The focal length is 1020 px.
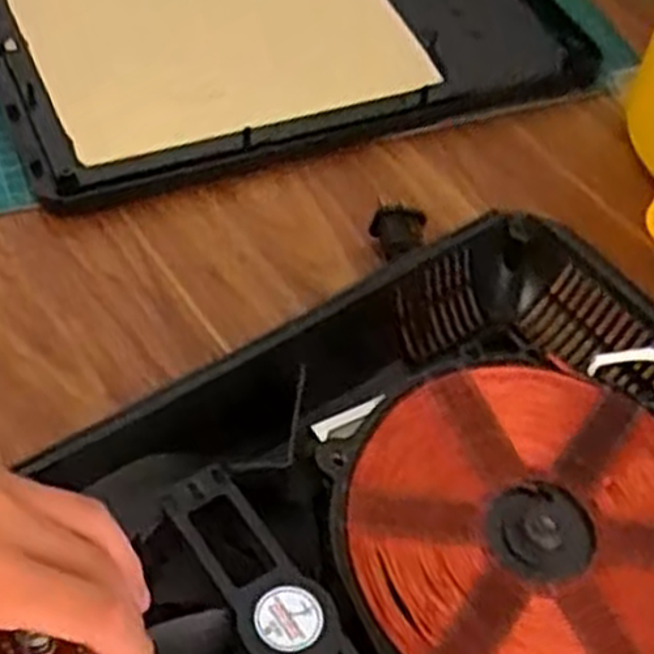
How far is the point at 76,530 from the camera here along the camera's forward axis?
1.092ft

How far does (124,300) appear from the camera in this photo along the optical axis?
1.657 ft

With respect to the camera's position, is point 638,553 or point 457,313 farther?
point 457,313

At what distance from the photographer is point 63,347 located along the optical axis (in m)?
0.491

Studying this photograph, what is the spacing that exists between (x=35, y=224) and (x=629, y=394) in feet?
0.991

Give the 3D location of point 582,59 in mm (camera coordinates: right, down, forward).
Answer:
(147, -153, 629)

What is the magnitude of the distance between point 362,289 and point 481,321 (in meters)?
0.073

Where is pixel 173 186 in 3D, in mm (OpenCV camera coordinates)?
(-83, -74, 550)

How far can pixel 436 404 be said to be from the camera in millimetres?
412

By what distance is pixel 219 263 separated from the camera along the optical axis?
1.725ft

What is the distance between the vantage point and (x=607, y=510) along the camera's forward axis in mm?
399

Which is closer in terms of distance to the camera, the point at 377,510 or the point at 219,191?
the point at 377,510

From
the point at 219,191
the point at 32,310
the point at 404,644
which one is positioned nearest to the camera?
the point at 404,644

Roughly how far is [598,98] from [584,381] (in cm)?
26.4

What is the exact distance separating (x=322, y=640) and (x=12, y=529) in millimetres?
124

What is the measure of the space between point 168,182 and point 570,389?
244 millimetres

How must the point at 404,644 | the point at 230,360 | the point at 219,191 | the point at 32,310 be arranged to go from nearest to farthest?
the point at 404,644 → the point at 230,360 → the point at 32,310 → the point at 219,191

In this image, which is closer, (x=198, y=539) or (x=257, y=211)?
(x=198, y=539)

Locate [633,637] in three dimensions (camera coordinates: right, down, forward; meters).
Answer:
(0.113, 0.115, 0.377)

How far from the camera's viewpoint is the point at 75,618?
12.03 inches

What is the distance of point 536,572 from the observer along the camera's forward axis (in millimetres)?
386

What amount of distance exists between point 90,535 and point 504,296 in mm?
248

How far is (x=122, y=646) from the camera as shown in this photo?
31.8 centimetres
